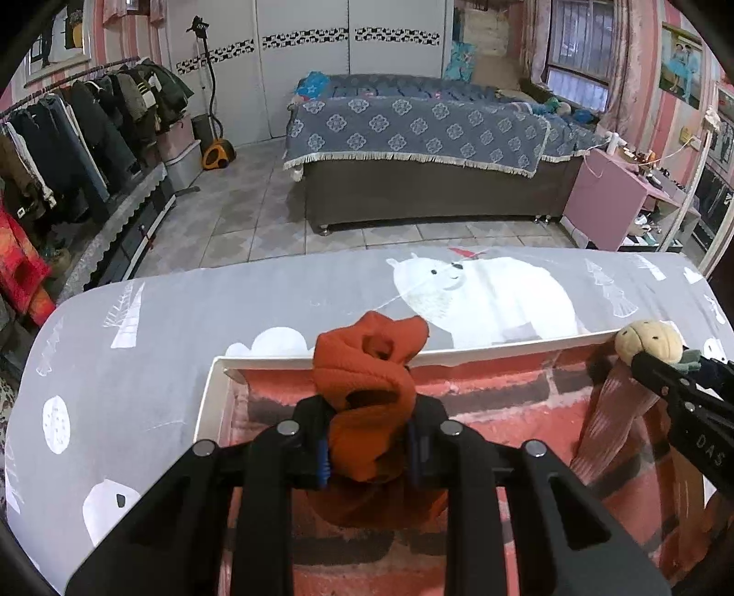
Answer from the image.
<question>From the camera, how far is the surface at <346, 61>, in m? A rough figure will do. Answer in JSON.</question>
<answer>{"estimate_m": 2.2}</answer>
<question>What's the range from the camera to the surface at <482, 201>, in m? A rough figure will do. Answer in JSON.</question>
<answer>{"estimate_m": 1.4}</answer>
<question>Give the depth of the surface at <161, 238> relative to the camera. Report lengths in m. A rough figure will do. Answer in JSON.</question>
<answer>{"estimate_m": 1.6}</answer>
